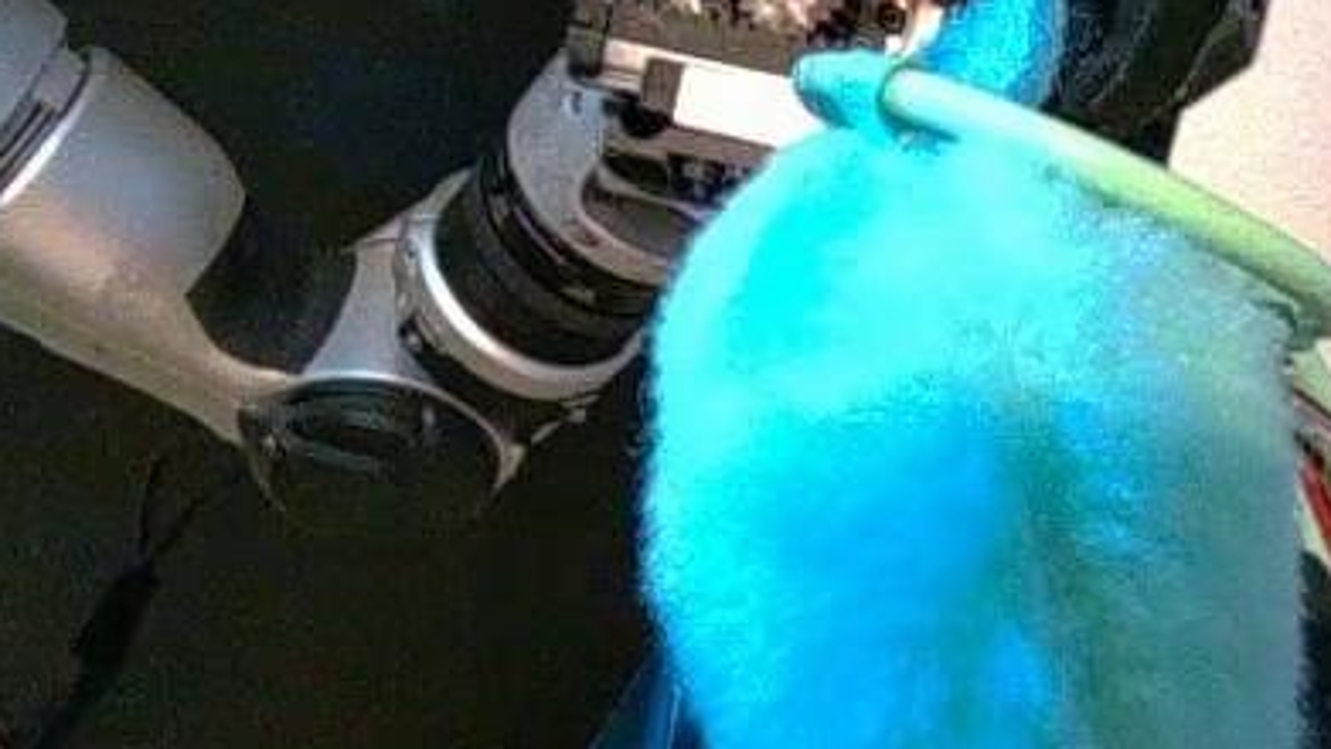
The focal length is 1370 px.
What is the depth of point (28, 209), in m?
0.278
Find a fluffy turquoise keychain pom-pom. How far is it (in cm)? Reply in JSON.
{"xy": [961, 716], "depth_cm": 6.3}
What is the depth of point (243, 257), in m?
0.315
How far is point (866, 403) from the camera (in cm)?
6.6
